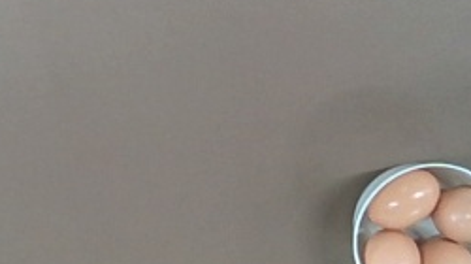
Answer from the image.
(1) Pulling the egg at (406, 198) toward the side edge of the photo it's farthest from: right or left?
Solution: Left
(2) Once the photo is flipped top to bottom, which side of the frame holds the egg at (406, 198), left or right?
Solution: Right
